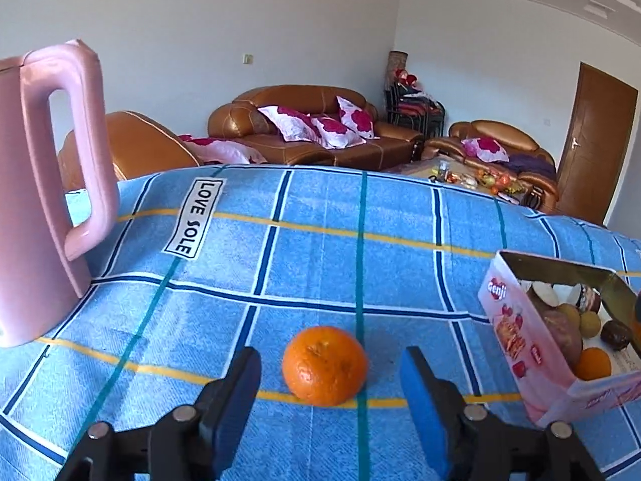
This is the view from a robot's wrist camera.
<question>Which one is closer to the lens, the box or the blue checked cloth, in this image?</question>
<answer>the box</answer>
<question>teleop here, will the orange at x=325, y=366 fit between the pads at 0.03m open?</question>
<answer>no</answer>
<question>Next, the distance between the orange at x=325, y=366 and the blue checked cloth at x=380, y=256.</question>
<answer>approx. 0.141m</answer>
